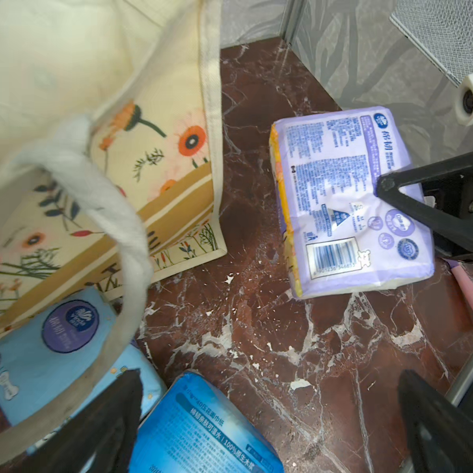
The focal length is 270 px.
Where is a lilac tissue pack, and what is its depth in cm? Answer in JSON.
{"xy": [356, 247], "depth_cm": 19.1}
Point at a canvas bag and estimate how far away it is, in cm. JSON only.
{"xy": [15, 247], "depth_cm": 14.0}
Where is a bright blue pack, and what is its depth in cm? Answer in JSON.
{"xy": [196, 436], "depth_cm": 23.9}
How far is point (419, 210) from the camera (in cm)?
19.1
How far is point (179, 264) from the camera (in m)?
0.359
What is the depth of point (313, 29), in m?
0.621
